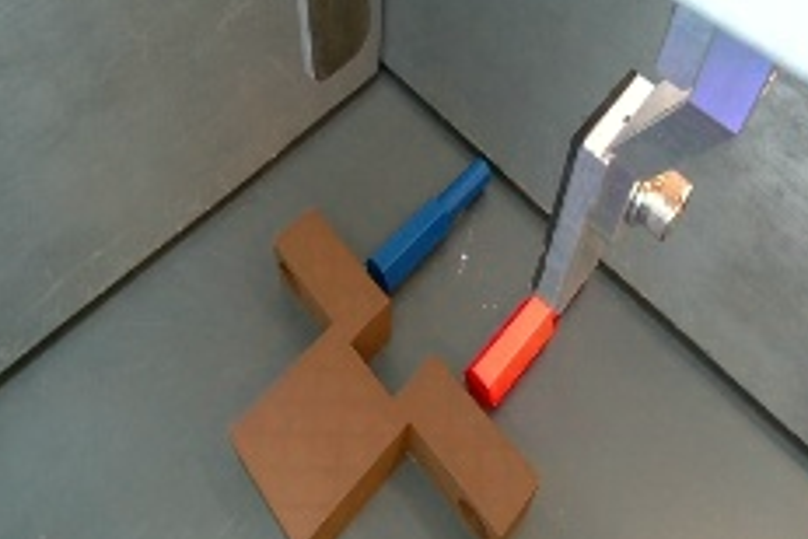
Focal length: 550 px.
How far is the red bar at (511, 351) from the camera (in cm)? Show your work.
Real size ~ 2.4 cm
Endpoints: (495, 338), (530, 366)
Apparent size = sqrt((530 - 495)**2 + (366 - 338)**2) = 45 px
Depth = focal length * real size / apparent size = 550 * 2.4 / 45 = 29.3 cm
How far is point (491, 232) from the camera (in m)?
0.370
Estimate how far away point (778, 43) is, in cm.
6.3
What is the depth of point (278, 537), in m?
0.278
